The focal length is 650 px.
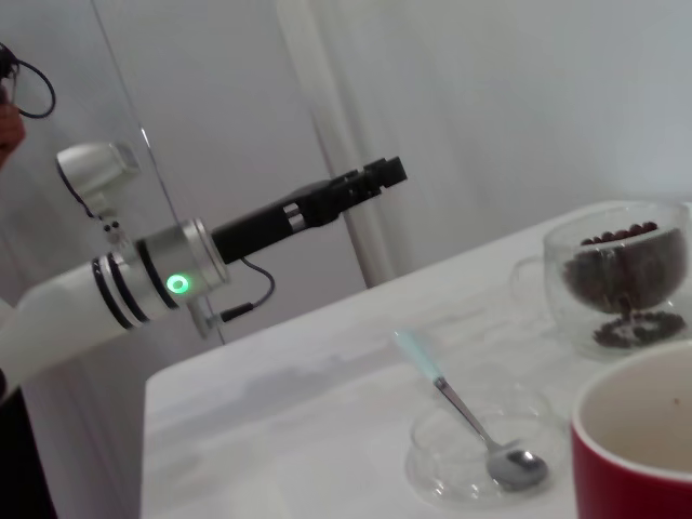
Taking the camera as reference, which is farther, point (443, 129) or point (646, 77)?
point (443, 129)

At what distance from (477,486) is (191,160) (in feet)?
4.384

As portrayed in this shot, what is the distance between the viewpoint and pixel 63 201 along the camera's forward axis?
1489 mm

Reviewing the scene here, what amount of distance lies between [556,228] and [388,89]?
0.905 metres

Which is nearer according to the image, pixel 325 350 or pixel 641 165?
pixel 325 350

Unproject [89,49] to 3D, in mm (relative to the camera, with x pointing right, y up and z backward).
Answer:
(-574, 460, -1438)

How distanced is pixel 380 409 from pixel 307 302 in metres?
1.205

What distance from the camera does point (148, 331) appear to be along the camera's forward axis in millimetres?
1535

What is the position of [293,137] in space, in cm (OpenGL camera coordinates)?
(-14.4, 29.8, -158.6)

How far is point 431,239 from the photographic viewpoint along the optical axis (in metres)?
1.375

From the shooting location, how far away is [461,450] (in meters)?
0.363

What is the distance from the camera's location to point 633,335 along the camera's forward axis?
15.90 inches

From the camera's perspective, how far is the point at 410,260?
1532 millimetres

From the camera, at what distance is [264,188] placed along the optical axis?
1592mm

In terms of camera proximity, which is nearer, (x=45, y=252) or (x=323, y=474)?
(x=323, y=474)

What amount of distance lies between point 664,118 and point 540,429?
0.473m

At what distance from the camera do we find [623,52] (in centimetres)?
72.0

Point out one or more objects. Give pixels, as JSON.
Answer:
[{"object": "shallow glass dish", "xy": [434, 476]}]
